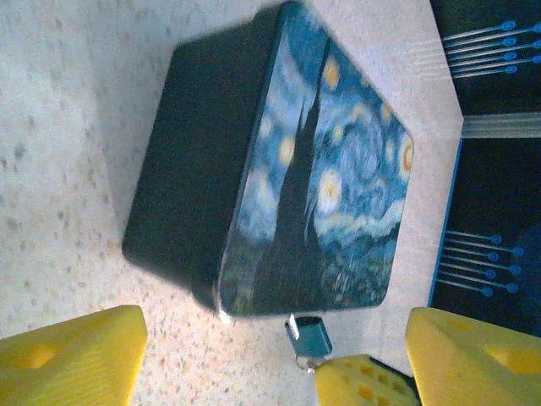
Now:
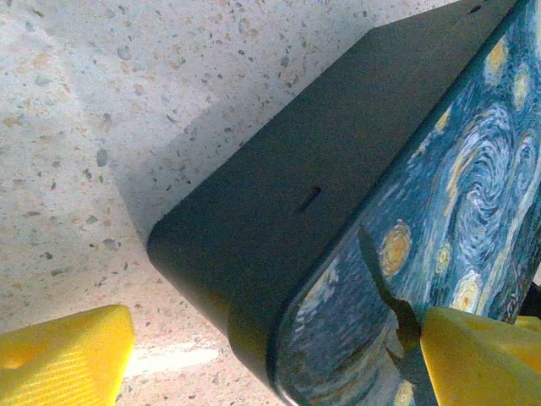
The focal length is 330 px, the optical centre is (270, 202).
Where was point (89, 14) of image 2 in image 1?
[31, 44]
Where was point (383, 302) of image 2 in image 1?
moved
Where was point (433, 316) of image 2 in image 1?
on the gripper
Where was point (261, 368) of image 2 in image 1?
moved
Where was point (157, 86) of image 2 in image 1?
[79, 106]
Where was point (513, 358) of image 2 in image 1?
on the gripper
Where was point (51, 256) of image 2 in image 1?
out of view
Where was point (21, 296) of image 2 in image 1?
out of view
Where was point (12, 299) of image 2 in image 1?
out of view
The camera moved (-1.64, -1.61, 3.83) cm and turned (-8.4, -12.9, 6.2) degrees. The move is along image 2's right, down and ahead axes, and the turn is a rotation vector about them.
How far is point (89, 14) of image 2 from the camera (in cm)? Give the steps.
In image 1: (31, 44)
Lens distortion: small
With the camera's turn undone = (31, 44) rotated by (8.4, 12.9, -6.2) degrees = (101, 28)
Shift in y = 28 − 14 = 14 px
Pixels from centre = 28 − 202 = -174 px
Depth = (focal length × move down − pixels from centre × move ahead) / shift = (330 × (-1.61) − (-174) × 3.83) / 14 = (-531.3 − (-666.42)) / 14 = 135.12 / 14 = 9.7 cm
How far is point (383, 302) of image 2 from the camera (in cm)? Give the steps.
In image 1: it moved, so can't triangulate
Depth ≈ 8.0 cm
